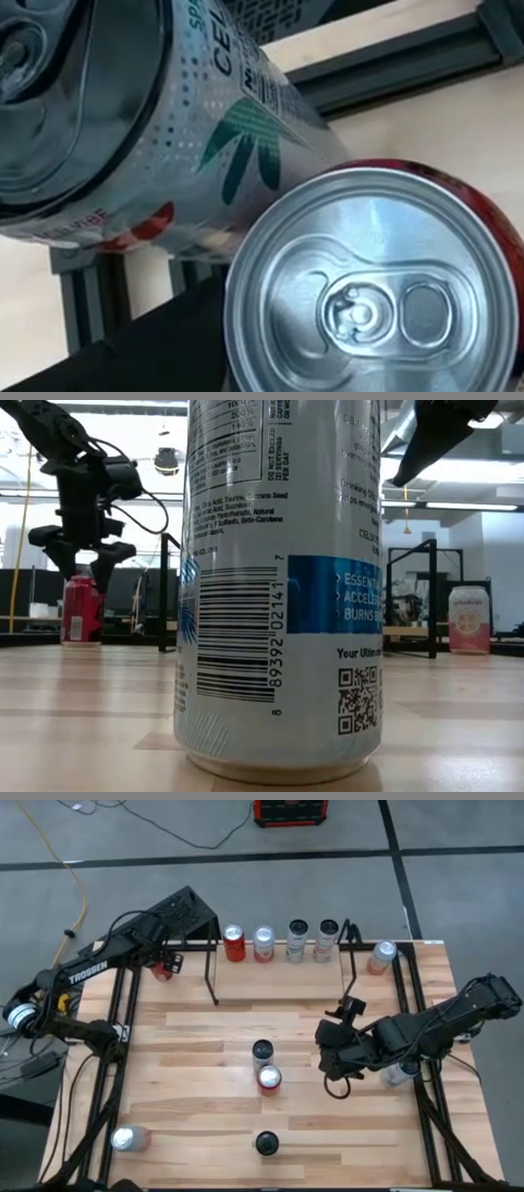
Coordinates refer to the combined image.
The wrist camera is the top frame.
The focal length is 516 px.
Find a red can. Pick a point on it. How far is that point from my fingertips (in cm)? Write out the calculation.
Where the fingertips would meet: pixel (385, 301), depth ≈ 11.0 cm
Red can: pixel (366, 342), depth ≈ 8.6 cm
Forward = object depth - fingertip depth = 8.6 - 11.0 = -2.4 cm
Right of the fingertips ≈ -0.5 cm
Down from the fingertips ≈ 0.3 cm
Total distance = sqrt(forward^2 + right^2 + down^2) = sqrt((-2.4)^2 + (-0.5)^2 + 0.3^2) = 2.5 cm
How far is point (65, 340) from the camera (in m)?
0.238
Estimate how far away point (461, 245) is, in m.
0.085
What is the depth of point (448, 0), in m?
0.221
